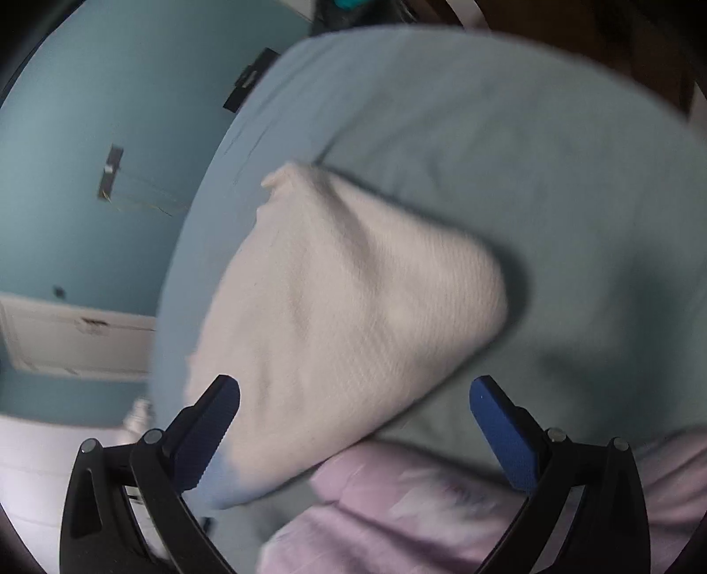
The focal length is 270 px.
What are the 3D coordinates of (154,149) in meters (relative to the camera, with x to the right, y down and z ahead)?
(-1.220, -0.870, 1.025)

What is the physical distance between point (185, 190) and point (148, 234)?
1.321 ft

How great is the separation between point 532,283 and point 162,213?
1.91 metres

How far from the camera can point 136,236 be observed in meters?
1.28

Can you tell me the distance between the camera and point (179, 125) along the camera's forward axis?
1.02m

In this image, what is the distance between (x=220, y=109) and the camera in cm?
110.3

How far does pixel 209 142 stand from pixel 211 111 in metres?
0.20

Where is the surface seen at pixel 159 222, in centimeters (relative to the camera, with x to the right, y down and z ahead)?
(-134.6, -50.6, 133.7)

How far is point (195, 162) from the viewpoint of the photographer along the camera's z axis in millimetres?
1243

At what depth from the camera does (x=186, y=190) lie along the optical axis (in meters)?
1.32

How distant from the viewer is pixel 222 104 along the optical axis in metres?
1.09

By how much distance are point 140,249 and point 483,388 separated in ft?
6.73

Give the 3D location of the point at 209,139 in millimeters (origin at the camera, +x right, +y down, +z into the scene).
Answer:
(-926, -952, 1197)

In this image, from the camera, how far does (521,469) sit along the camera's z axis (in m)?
0.07

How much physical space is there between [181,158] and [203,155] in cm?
14.4

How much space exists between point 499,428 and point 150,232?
1992 mm

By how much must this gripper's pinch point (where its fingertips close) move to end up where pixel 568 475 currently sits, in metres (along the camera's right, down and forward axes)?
(0.054, 0.011, -0.083)

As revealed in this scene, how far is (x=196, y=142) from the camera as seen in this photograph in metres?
1.16

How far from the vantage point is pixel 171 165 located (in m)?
1.16
